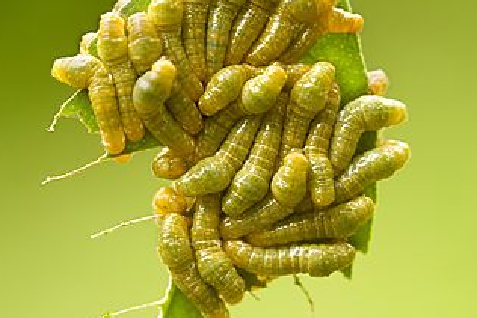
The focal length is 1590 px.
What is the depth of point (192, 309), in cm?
25.5
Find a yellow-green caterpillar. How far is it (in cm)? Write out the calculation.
Position in the image: (120, 70)
Edges: (106, 14), (136, 140)
Size in the image = √((136 − 106)² + (140 − 14)²) = 130 px
Real size ≈ 2.0 cm
Depth = focal length × real size / size in the image = 1590 × 2.0 / 130 = 24.5 cm
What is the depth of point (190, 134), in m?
0.250
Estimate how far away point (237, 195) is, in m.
0.247
